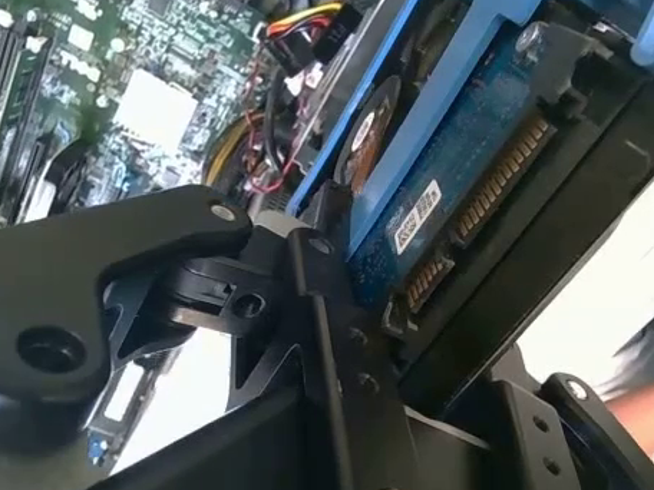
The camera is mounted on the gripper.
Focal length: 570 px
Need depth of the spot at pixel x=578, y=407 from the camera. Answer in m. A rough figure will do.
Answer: 0.11 m
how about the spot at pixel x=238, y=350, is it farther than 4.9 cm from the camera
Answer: yes
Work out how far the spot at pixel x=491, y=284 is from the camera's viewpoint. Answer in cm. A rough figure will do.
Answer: 10 cm
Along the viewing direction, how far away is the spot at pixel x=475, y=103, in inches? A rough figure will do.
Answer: 4 in
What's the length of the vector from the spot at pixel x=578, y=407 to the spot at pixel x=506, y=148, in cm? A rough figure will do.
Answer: 5 cm
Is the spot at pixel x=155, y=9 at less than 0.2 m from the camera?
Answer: no
